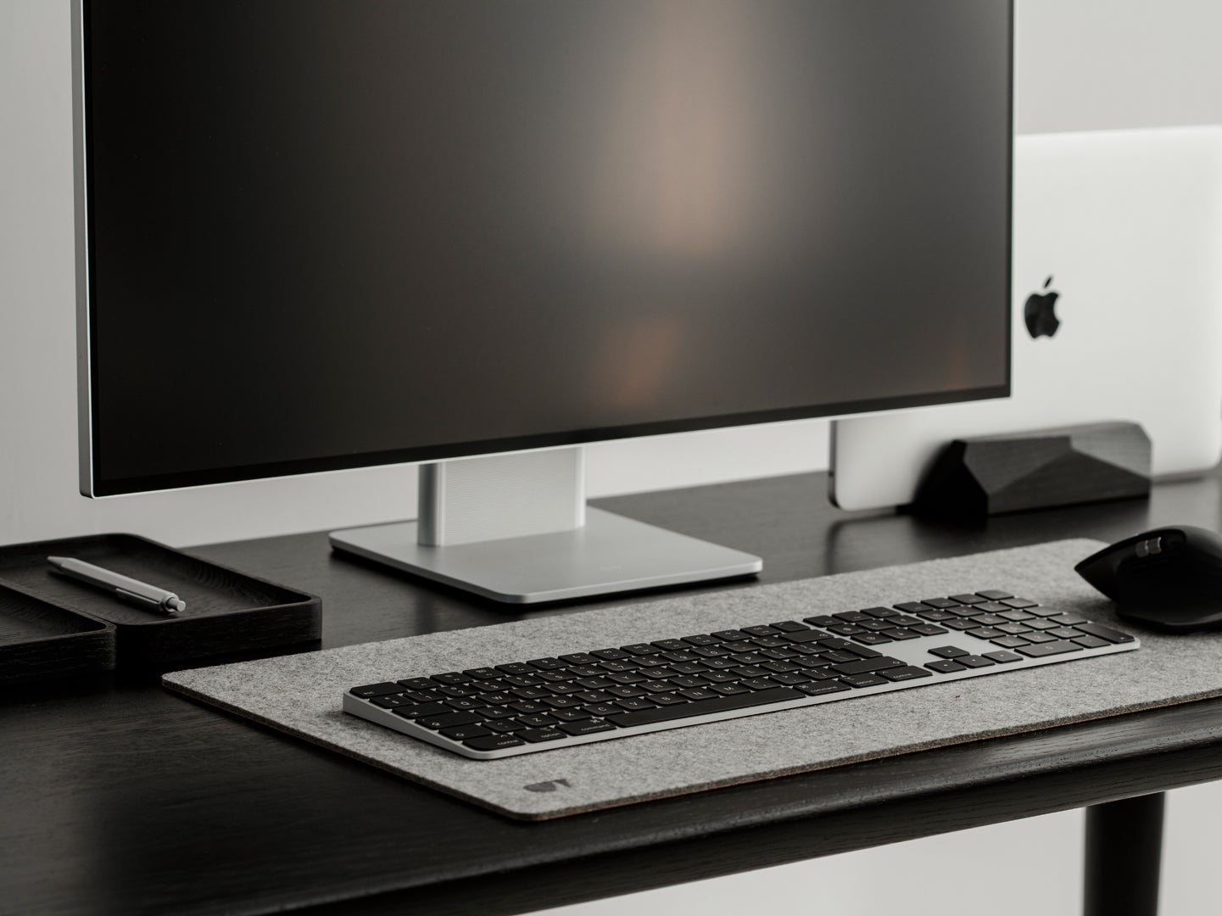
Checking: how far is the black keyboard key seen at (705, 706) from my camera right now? Approx. 146.7 cm.
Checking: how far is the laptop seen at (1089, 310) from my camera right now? Approx. 201.4 cm.
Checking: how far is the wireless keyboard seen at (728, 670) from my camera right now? Approx. 152.2 cm.
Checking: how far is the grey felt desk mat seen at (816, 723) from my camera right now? Approx. 145.5 cm.
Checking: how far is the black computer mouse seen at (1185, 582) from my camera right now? Approx. 162.6 cm.
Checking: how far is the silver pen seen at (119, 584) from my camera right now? Approx. 161.9 cm.
